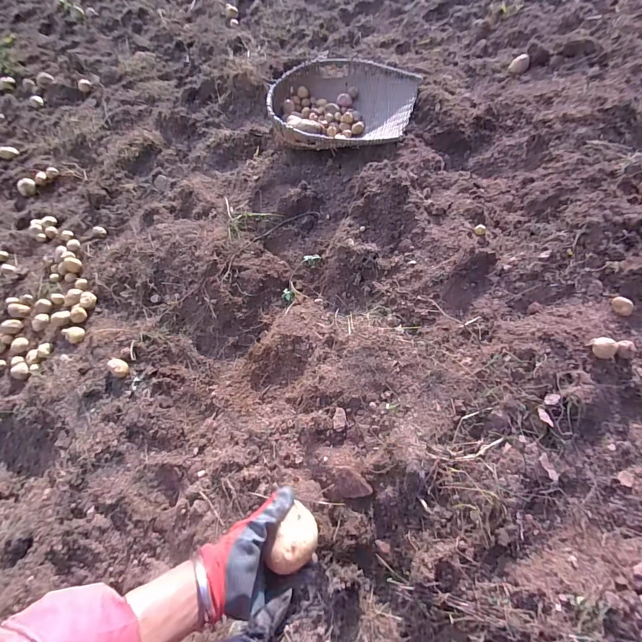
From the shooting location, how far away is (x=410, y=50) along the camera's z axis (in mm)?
1786

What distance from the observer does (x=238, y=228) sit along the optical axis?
4.568 feet

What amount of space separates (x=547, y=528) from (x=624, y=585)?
14.9cm

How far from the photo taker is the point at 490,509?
0.764 metres

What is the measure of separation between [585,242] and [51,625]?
128.5 centimetres

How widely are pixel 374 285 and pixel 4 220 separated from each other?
2058 mm

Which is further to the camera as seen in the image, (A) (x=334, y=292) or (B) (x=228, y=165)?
(B) (x=228, y=165)

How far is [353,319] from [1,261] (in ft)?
5.705

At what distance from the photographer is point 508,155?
1.284 m

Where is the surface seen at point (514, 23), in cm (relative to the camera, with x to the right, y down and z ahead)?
(87.7, -134.7, 160.7)

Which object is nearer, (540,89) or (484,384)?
(484,384)

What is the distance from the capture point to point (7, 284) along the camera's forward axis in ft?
5.086

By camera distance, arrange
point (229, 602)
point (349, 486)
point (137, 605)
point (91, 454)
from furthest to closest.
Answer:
point (91, 454)
point (349, 486)
point (229, 602)
point (137, 605)

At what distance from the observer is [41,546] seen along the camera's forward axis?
100.1 centimetres

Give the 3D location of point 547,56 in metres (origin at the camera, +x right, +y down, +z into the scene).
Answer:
(0.924, -1.081, 1.450)

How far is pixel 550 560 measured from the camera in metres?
0.745

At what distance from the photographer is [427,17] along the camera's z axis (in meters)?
1.898

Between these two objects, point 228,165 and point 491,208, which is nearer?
point 491,208

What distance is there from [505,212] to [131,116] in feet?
6.882

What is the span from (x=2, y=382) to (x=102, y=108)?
1.755 meters

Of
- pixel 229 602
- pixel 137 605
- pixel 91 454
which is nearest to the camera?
pixel 137 605

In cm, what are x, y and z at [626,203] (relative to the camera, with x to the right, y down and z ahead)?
(86.5, -33.3, 100.6)

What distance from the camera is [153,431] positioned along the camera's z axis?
1.128m
